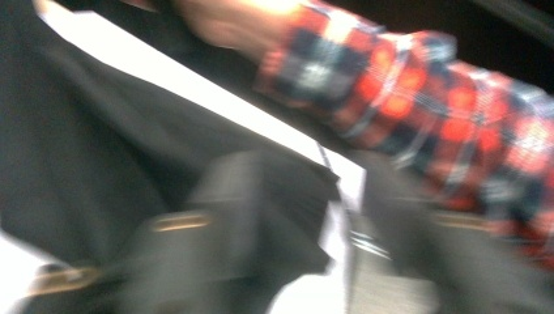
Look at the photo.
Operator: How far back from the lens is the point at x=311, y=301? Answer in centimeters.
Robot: It's about 24 centimeters away.
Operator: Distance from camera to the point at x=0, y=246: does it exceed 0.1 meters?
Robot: Yes.
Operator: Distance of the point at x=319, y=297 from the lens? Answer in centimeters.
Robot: Maybe 24 centimeters.
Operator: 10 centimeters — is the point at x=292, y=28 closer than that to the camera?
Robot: No.
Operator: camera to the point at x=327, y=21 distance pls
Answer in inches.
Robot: 8 inches, roughly.
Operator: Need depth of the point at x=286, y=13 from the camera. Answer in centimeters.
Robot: About 21 centimeters.
